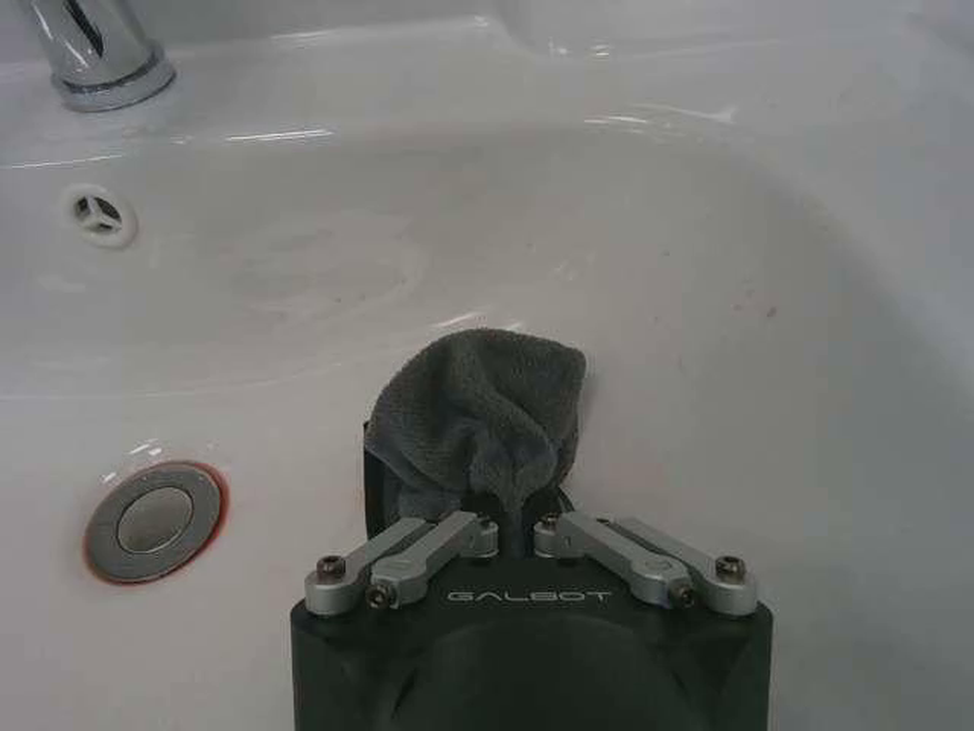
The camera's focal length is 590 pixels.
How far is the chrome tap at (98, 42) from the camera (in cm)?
24.9
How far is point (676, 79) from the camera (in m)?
0.233
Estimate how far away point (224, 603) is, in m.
0.245
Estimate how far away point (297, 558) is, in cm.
25.3
